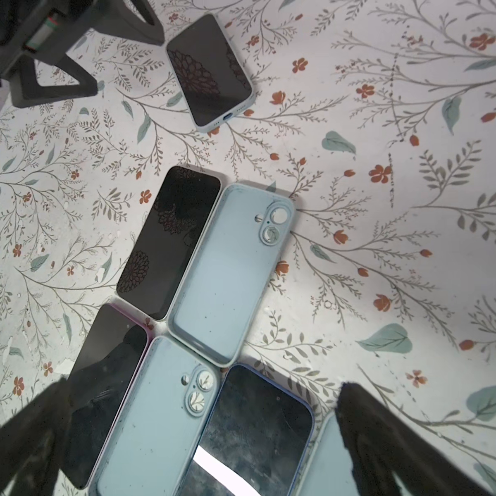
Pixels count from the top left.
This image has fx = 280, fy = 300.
- Scanning the photo from top to bottom, do you reach the dark phone at pixel (183, 203) before the black-screened phone at pixel (117, 339)?
- Yes
- Assuming grippers parked at each side edge of the image and the closer one picks things up, will the left gripper pick up the black-screened phone at pixel (117, 339)?
- Yes
